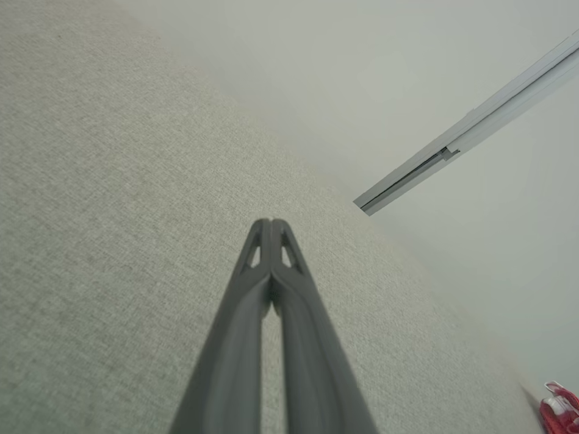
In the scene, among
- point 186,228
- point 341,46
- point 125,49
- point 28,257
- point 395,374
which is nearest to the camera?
point 28,257

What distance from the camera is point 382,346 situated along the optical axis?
0.264 m

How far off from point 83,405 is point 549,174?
0.868 meters

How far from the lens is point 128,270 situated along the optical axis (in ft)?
0.516

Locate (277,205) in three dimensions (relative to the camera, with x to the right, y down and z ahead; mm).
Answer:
(-11, -11, 285)

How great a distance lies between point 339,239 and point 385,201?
1.584 feet

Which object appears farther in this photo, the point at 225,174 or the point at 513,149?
the point at 513,149

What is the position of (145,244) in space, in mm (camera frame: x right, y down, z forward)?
(-84, 16, 172)

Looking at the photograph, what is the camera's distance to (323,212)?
34.2 centimetres

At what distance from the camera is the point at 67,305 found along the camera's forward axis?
0.131m

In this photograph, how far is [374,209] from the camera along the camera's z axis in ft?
2.573

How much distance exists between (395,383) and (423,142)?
559mm

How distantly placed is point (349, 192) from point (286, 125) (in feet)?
0.759

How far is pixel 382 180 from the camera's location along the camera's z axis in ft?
2.406

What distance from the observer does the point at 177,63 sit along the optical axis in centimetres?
34.6

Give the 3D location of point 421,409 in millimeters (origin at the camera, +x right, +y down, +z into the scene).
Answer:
(110, 160, 250)

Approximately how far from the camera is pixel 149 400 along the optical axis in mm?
133

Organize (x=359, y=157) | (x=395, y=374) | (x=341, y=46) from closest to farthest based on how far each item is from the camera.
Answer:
(x=395, y=374) → (x=341, y=46) → (x=359, y=157)

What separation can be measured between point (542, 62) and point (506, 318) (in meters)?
0.718

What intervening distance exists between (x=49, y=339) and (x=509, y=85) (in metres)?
0.768

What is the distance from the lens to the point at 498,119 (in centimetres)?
61.7

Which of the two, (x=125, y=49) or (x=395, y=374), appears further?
(x=125, y=49)

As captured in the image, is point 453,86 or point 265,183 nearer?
point 265,183
